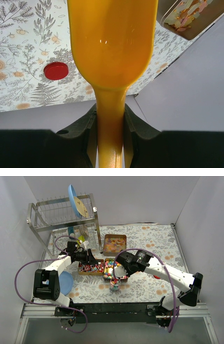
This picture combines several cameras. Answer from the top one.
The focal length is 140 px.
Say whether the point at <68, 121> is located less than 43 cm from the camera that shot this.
no
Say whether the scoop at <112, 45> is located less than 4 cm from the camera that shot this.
no
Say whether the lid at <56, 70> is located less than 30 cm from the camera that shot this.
no
